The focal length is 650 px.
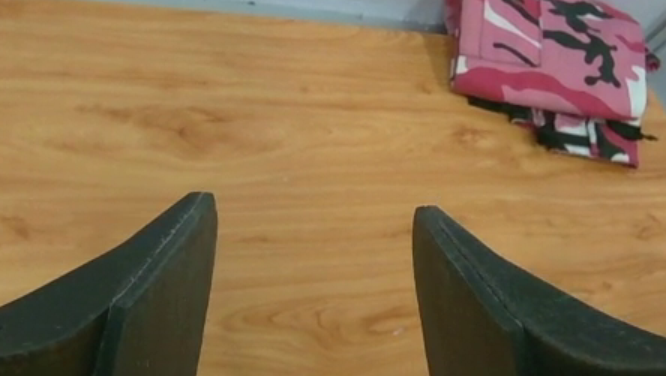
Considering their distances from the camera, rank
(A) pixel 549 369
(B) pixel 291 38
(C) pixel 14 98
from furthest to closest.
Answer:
(B) pixel 291 38 → (C) pixel 14 98 → (A) pixel 549 369

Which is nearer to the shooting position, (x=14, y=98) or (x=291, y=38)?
(x=14, y=98)

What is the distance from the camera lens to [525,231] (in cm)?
67.1

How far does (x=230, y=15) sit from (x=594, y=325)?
0.628 m

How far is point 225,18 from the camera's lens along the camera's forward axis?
0.658m

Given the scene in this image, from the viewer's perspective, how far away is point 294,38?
0.682m

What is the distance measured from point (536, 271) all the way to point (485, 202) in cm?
8.3

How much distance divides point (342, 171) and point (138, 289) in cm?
52.6

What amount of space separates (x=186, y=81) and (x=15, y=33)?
0.154 m

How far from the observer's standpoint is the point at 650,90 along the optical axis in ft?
3.003

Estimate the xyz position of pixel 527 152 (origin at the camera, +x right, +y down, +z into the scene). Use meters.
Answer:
(0.219, -0.042, 0.737)

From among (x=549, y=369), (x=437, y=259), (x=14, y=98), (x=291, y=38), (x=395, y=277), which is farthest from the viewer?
(x=291, y=38)

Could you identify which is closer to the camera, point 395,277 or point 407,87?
point 395,277

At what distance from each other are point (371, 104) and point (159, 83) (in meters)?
0.220

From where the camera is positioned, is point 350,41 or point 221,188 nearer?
point 221,188

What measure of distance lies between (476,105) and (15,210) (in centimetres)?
49.5

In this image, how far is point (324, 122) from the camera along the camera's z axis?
25.19 inches

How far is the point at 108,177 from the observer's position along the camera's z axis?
51.7 centimetres

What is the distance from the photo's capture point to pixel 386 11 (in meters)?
0.780

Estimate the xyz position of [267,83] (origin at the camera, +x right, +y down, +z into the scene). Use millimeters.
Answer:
(-65, -105, 636)

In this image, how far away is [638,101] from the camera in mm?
744

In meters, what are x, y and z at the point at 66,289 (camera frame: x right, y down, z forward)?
(-0.037, 0.014, 0.091)

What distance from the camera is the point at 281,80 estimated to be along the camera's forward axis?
2.111 feet
